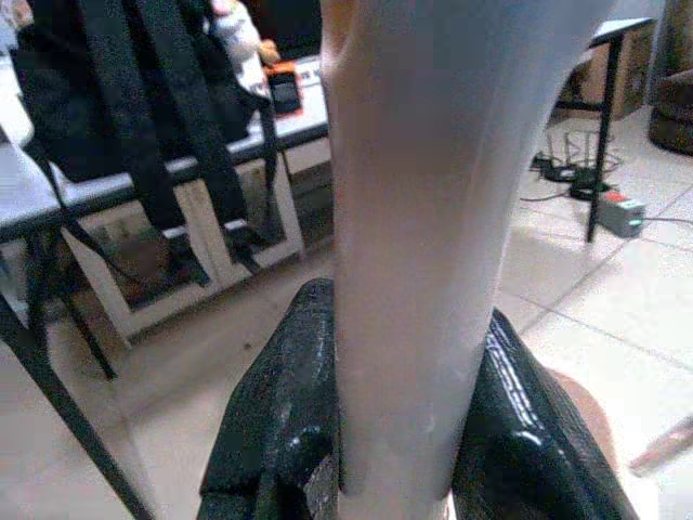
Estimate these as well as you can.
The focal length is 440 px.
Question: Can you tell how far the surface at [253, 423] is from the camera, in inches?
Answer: 2.2 inches.

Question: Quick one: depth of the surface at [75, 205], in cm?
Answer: 56.6 centimetres.

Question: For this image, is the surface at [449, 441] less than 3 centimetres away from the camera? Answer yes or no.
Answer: No.

